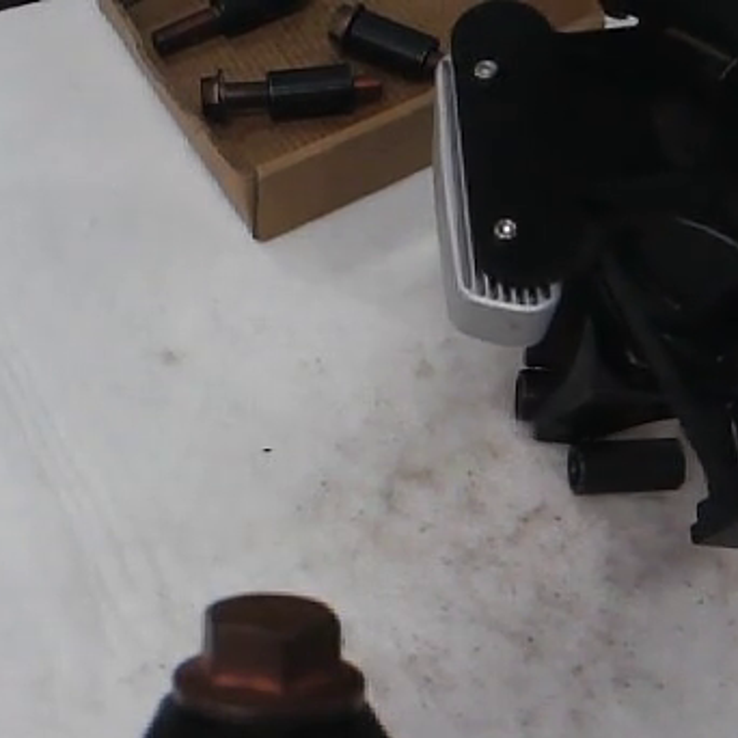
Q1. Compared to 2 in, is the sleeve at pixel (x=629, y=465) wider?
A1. No

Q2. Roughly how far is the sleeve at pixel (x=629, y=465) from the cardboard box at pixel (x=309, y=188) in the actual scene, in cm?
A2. 15.3 cm

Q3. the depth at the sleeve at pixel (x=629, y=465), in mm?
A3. 352 mm

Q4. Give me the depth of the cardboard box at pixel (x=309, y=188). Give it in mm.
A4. 400 mm

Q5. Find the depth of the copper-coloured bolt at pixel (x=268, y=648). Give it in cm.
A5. 10.5 cm

